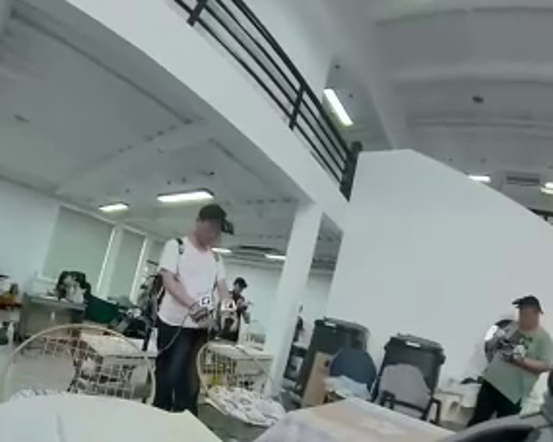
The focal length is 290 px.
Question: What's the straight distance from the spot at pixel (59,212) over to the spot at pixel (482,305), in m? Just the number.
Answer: 6.891

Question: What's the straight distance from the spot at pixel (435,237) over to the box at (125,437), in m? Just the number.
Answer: 3.923

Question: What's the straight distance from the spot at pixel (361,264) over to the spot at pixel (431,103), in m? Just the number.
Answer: 3.963

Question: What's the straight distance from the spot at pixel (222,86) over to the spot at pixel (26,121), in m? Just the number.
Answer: 2.805

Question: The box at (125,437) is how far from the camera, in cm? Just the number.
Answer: 30.6

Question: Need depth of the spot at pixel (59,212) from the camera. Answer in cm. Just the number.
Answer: 492.0

